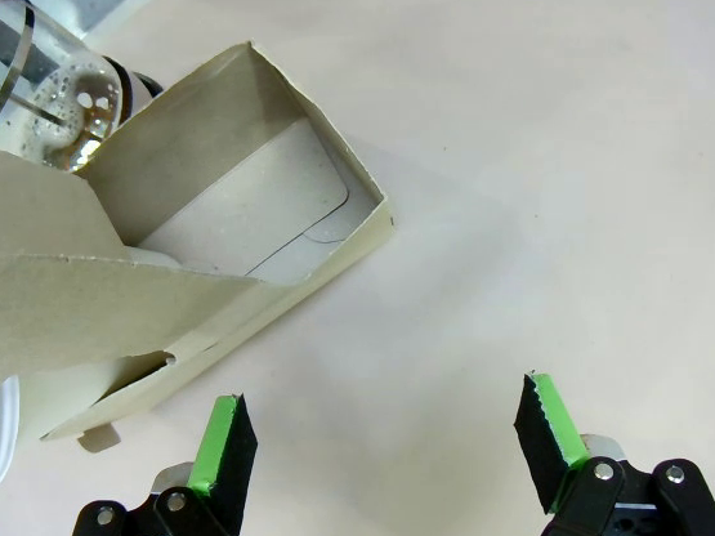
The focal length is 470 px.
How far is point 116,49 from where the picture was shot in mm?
280

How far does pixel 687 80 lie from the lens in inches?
8.79

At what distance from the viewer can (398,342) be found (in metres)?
0.235

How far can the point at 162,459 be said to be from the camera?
24.8 cm

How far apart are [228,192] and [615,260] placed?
8.48 inches

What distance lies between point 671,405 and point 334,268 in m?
0.200

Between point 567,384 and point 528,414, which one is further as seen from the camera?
point 567,384

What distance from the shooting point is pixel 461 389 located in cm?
22.8

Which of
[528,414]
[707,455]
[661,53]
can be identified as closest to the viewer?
[528,414]

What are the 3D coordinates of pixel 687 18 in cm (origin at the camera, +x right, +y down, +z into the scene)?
(22.1, -17.0, 22.5)

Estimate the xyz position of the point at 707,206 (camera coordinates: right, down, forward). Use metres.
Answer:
(0.203, -0.037, 0.216)

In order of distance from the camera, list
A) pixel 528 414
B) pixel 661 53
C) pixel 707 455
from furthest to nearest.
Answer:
pixel 661 53 → pixel 707 455 → pixel 528 414

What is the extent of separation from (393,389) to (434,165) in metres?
0.119

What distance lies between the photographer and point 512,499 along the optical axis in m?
0.219

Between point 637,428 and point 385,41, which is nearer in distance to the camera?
point 637,428

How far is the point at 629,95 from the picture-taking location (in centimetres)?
22.8

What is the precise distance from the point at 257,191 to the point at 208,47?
0.358ft

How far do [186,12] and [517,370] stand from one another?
0.307 meters

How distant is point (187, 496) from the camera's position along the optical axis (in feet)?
0.283

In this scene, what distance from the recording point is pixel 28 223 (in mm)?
112

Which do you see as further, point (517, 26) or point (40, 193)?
point (517, 26)

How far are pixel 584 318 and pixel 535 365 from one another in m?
0.036

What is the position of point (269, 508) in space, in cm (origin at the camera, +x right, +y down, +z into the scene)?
(-5.0, 13.5, 23.6)
